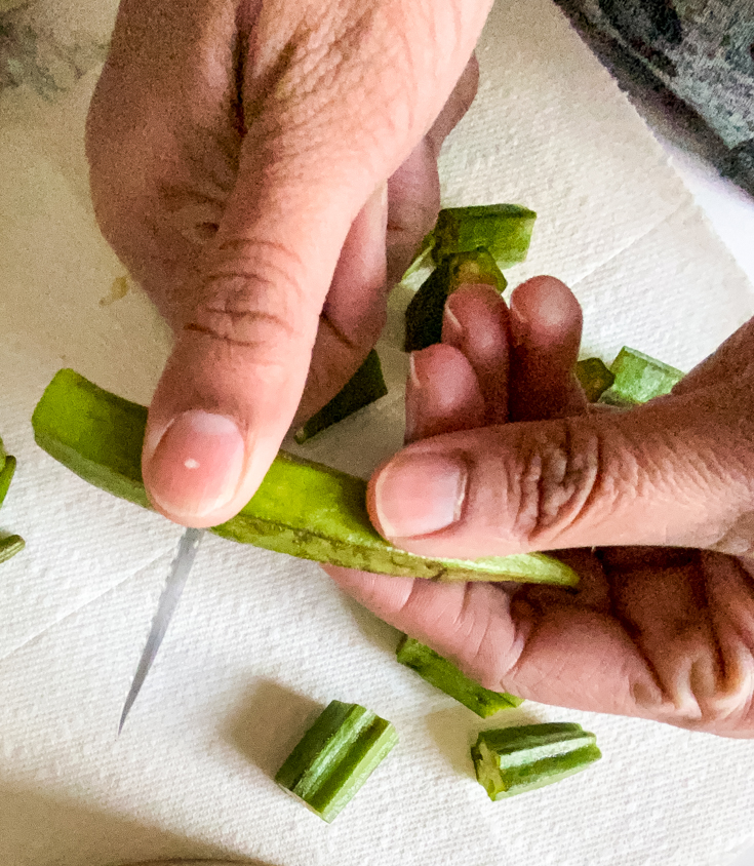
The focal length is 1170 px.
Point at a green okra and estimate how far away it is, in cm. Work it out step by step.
Location: (278, 501)
Edges: (32, 419), (573, 583)
Apparent size = sqrt((573 - 32)**2 + (583 - 419)**2) = 565 px
Physical size ~ 8.4 cm
Distance = focal length * physical size / apparent size = 1170 * 8.4 / 565 = 17.4 cm
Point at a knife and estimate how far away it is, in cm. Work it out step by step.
Location: (163, 612)
Edges: (118, 733), (196, 529)
Apparent size = sqrt((196 - 118)**2 + (733 - 529)**2) = 218 px
Physical size ~ 4.2 cm
Distance = focal length * physical size / apparent size = 1170 * 4.2 / 218 = 22.5 cm
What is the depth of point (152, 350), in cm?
23.4
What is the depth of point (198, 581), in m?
0.228
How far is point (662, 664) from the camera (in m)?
0.209
